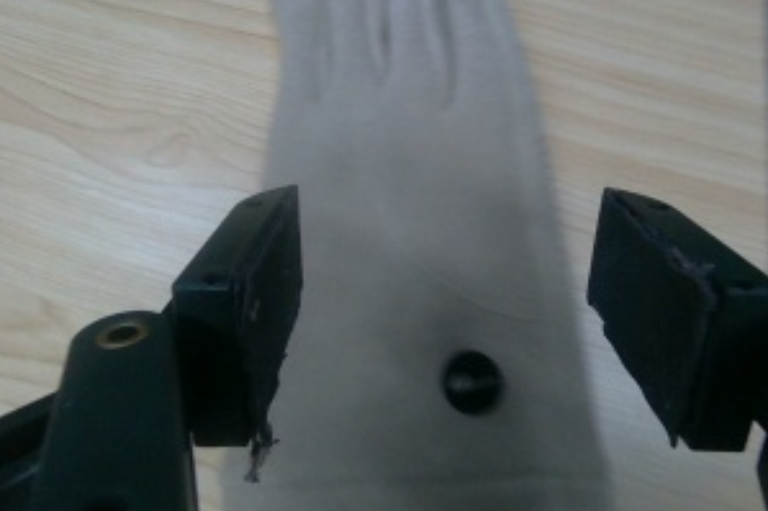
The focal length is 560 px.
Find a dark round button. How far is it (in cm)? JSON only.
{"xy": [471, 378], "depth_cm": 12.9}
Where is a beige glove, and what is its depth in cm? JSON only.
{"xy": [407, 142], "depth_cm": 15.9}
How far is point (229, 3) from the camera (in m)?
0.211
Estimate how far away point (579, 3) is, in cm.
21.4
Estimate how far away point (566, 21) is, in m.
0.208
